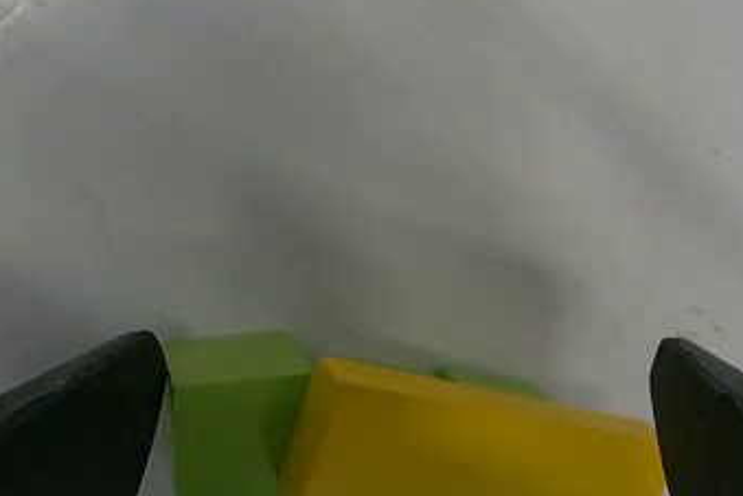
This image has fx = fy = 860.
**Question:** If the photo were rotated 90 degrees counterclockwise, would the green block located at (237, 385) appear above or below the yellow bar located at (395, 448)?
A. below
B. above
**Answer:** A. below

**Question:** If the image were rotated 180 degrees, which side of the yellow bar located at (395, 448) would the green block located at (237, 385) be on, left or right?
A. right
B. left
**Answer:** A. right

